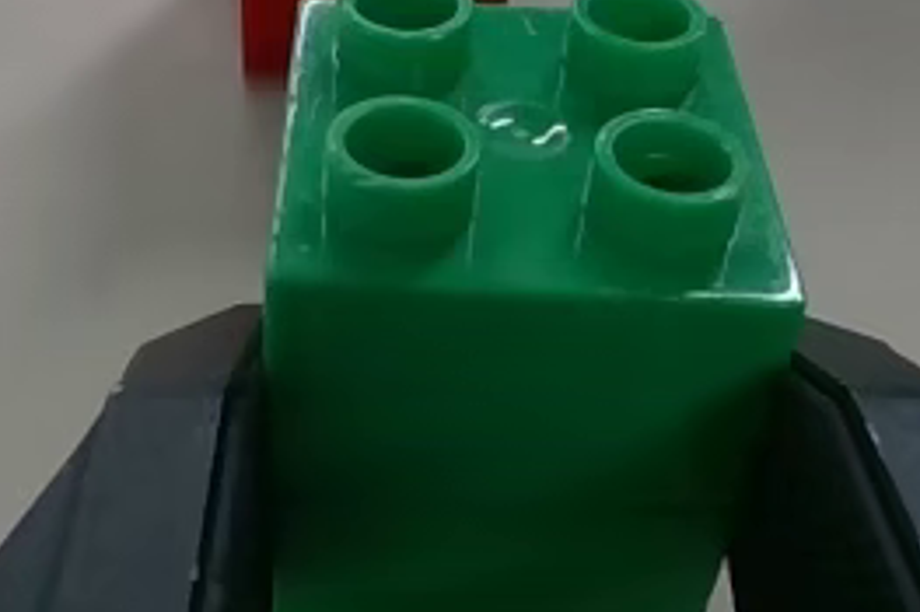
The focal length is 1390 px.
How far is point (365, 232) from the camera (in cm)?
8.4
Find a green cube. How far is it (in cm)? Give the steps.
Position in the image: (533, 295)
Opposite edges: (268, 307), (795, 332)
Size in the image = sqrt((795 - 268)^2 + (332 - 307)^2) = 528 px
True size: about 3.2 cm
Depth = focal length * true size / size in the image = 1390 * 3.2 / 528 = 8.4 cm
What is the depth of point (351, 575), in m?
0.101
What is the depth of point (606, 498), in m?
0.094
